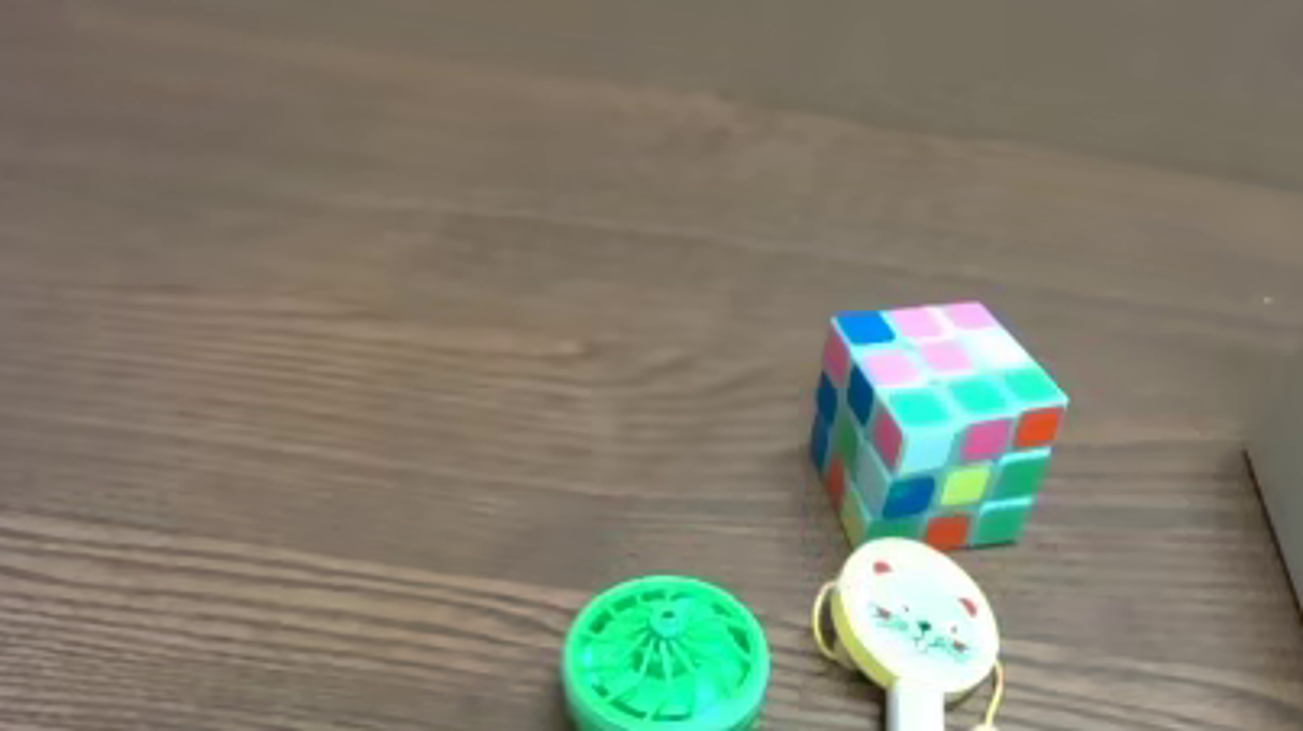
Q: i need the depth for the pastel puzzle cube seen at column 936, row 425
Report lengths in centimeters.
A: Its depth is about 29.5 centimeters.
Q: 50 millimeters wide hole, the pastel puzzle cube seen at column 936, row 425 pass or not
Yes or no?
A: no
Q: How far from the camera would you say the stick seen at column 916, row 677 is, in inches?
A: It's about 10.9 inches away.
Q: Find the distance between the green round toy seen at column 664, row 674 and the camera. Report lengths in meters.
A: I'd estimate 0.261 meters.
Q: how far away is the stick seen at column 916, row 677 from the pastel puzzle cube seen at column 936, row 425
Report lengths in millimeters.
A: Close to 70 millimeters.
